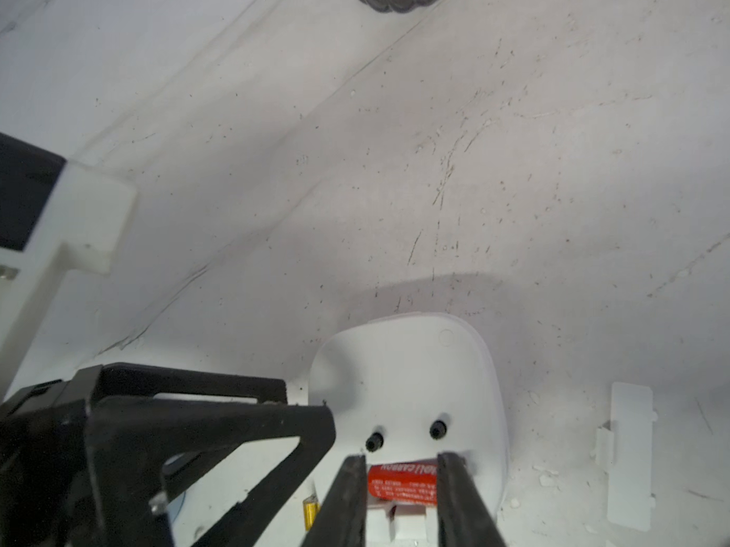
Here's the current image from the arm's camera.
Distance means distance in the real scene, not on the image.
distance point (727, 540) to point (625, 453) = 4.5 cm
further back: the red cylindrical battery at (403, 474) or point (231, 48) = Point (231, 48)
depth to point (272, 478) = 13.5 cm
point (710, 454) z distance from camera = 14.0 cm
